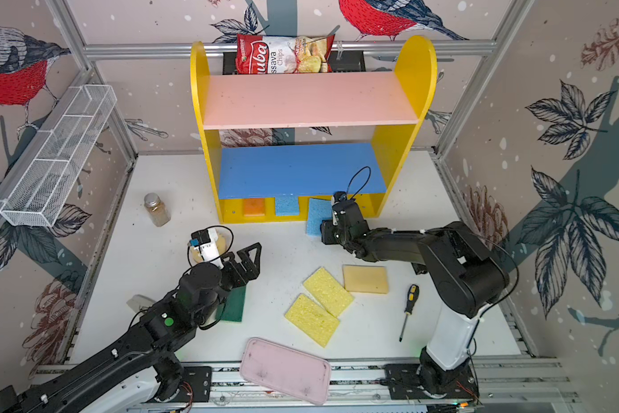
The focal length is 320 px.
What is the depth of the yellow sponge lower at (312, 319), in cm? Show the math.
Physical span: about 12.9 cm
Edge pixels: (291, 303), (333, 335)
Apparent span = sqrt((333 - 291)^2 + (335 - 303)^2) = 53 px
Distance from the camera = focal length * physical span / apparent span = 320 * 12.9 / 53 = 77.9 cm
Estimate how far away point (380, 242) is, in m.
0.680
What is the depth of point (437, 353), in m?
0.637
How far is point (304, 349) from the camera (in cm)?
80.0
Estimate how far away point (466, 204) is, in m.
1.124
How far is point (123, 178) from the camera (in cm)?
121.9
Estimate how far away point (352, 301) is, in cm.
87.4
